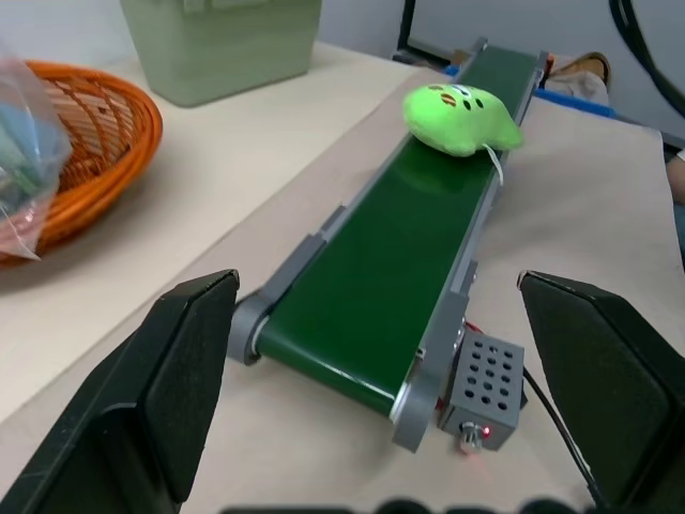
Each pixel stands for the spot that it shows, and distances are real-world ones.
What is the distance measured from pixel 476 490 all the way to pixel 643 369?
0.201 m

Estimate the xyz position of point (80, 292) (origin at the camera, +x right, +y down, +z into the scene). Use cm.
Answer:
(-19.2, 2.5, 30.8)

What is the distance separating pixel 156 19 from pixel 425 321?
0.452m

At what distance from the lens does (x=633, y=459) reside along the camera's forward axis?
0.065 metres

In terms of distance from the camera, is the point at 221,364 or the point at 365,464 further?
the point at 365,464

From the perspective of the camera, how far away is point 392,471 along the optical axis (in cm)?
23.2

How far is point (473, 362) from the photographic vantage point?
25.9 centimetres

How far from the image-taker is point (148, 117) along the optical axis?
36.8 cm

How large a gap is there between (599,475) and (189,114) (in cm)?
57.2

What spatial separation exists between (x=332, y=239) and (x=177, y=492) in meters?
0.214

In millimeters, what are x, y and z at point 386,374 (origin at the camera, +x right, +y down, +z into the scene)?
(21, 57, 207)

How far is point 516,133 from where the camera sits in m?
0.370

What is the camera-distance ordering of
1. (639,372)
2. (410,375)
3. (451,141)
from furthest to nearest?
(451,141) > (410,375) > (639,372)

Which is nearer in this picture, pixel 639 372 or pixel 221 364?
pixel 639 372

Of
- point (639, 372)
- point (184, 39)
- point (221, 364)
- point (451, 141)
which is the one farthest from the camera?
point (184, 39)

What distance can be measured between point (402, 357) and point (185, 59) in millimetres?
454

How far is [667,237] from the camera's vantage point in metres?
0.424

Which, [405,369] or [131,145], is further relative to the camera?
[131,145]

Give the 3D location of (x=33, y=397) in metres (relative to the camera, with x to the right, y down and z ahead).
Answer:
(-0.185, 0.084, 0.250)

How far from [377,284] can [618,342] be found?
183mm

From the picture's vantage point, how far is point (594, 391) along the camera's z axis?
7.5 centimetres

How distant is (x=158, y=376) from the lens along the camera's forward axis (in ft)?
0.202

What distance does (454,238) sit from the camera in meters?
0.288
